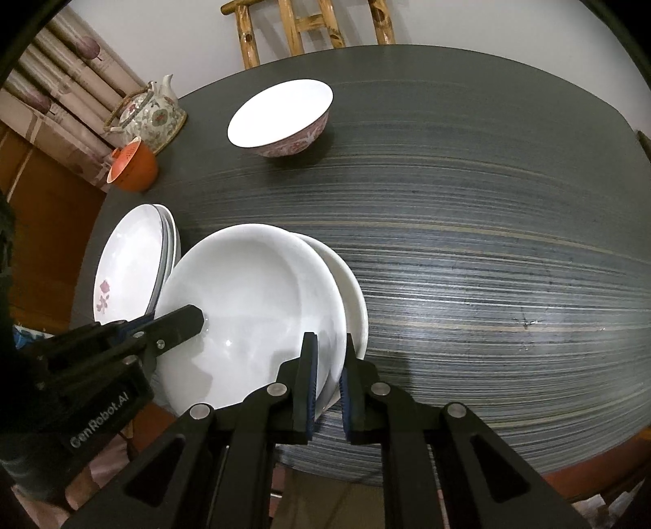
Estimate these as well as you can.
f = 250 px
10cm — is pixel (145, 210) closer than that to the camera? no
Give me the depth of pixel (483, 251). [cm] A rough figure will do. about 16cm
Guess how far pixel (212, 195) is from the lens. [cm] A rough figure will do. about 25cm
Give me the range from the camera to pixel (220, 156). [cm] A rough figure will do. about 27cm
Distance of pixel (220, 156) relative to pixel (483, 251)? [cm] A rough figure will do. about 30cm
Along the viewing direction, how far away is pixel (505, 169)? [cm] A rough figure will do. about 18cm
